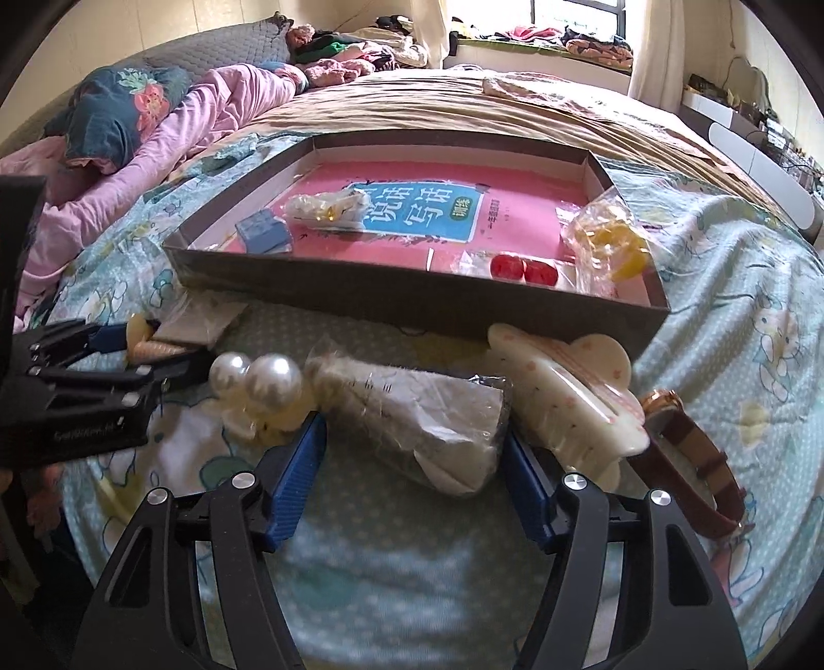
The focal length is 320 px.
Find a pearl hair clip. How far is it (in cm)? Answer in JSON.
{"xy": [257, 384], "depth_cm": 10.4}
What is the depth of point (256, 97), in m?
0.690
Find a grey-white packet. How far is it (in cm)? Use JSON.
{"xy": [427, 428], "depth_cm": 9.3}
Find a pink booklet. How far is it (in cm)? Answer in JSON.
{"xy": [412, 216], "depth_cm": 21.3}
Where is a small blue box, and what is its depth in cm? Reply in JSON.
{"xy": [262, 234], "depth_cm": 17.7}
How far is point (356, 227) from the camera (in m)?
0.205
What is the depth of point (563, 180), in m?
0.248
